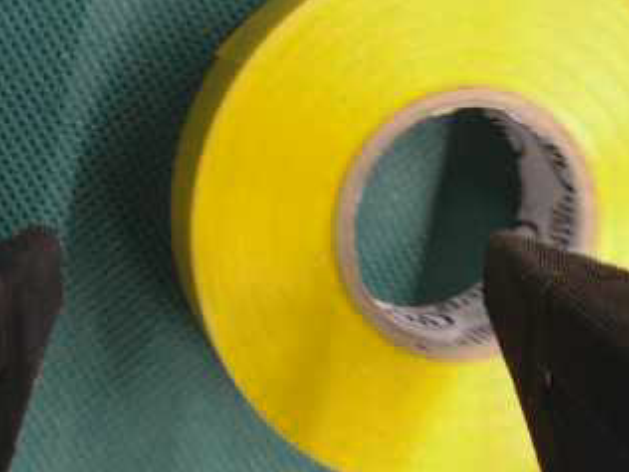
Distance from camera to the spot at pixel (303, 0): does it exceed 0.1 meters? Yes
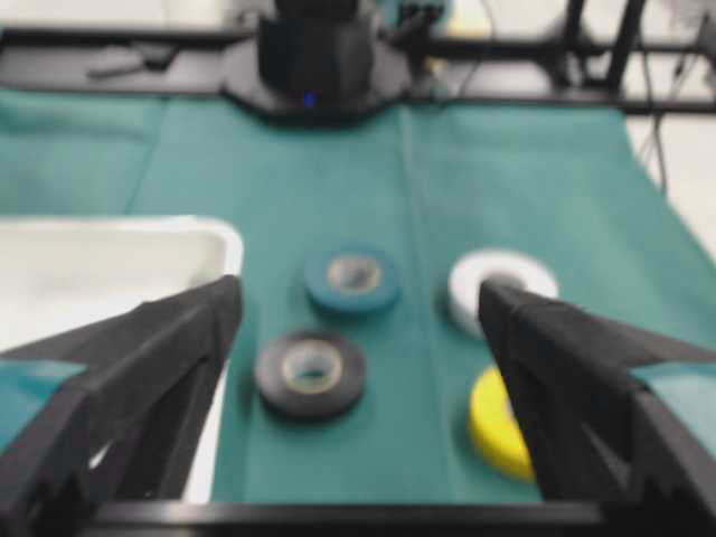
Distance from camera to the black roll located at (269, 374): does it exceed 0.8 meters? No
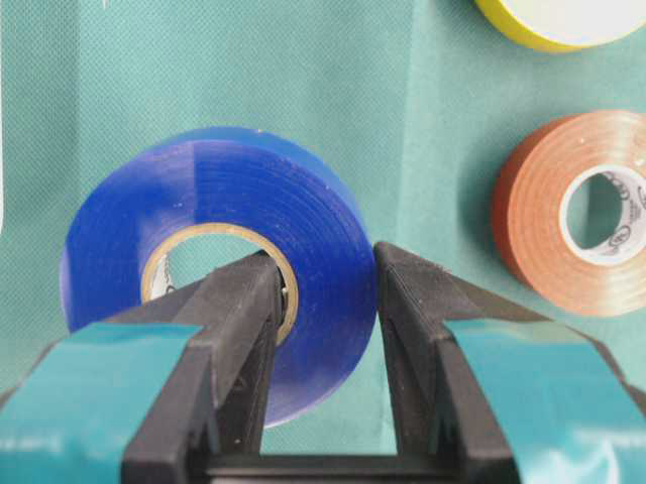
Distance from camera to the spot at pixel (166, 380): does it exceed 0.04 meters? Yes
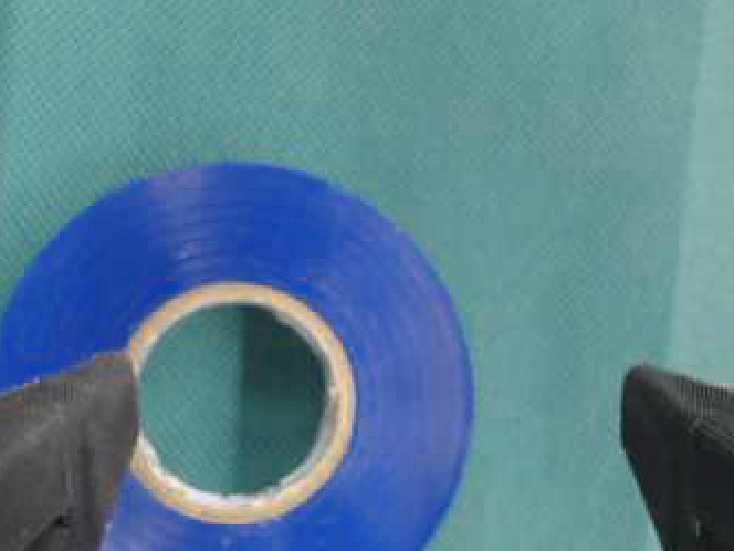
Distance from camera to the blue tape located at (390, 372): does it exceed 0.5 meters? No
